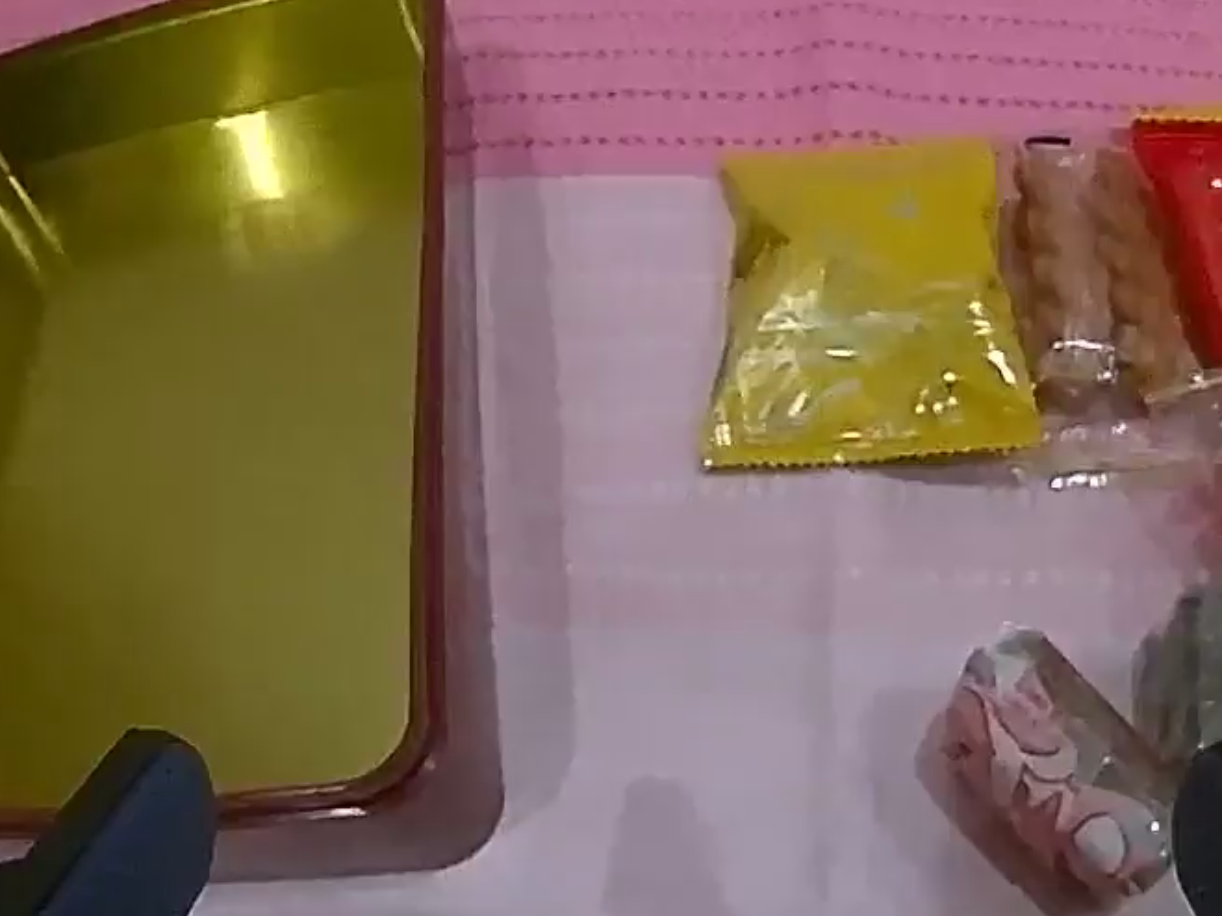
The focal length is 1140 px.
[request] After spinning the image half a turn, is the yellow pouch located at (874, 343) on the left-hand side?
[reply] yes
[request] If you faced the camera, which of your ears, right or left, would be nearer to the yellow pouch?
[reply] left
